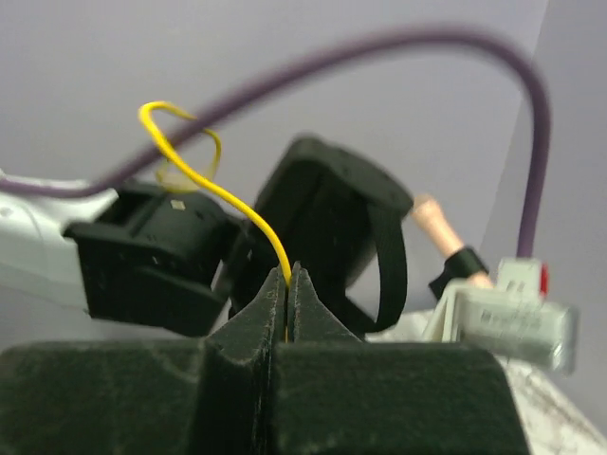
**Estimate the distance between the camera and pixel (114,14).**
Looking through the camera, pixel (114,14) is about 44.9 cm away.

**Give me the depth of pixel (423,99).**
The scene depth at pixel (423,99) is 58.8 cm.

**Please determine whether pixel (460,125) is closer to the camera than pixel (312,317). (Y/N)**
N.

**From where the camera is, is pixel (396,139) the more distant one compared to pixel (509,300)? (Y/N)**
Y.

**distance camera pixel (113,28)**
From the viewpoint of this photo, pixel (113,28) is 45.5 cm away.

